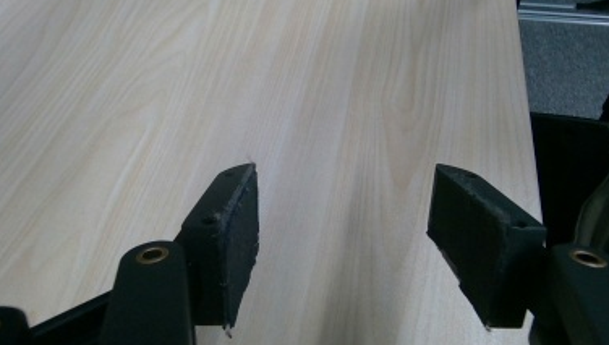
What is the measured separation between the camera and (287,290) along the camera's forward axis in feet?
0.549

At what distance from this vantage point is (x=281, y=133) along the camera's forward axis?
214 millimetres

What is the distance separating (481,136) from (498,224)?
0.144m

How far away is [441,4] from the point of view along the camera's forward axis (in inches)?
10.19

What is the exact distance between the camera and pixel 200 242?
72mm

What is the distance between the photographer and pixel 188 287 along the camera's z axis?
6.2 centimetres

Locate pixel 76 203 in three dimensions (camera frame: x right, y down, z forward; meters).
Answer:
(-0.130, 0.018, 0.204)

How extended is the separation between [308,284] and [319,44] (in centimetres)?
16.6

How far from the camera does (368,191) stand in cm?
18.9

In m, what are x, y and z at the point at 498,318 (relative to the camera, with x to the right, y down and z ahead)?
(0.042, 0.032, 0.075)

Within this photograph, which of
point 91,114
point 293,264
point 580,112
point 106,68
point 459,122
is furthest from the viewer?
point 580,112

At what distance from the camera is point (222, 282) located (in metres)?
0.074

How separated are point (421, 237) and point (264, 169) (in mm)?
92

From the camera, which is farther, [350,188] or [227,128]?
[227,128]

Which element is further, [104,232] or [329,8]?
[329,8]

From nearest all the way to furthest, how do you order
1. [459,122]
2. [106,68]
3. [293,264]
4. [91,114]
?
[293,264] < [459,122] < [91,114] < [106,68]

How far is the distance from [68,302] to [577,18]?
1.502m

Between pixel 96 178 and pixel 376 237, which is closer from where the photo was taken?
pixel 376 237

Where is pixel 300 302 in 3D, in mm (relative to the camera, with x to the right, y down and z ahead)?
(-2, 60, 164)

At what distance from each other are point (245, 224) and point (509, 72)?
0.694 feet

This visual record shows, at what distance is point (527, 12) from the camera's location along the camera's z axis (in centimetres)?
115.4

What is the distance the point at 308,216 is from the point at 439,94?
0.372 ft

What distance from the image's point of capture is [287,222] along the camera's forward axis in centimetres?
18.5
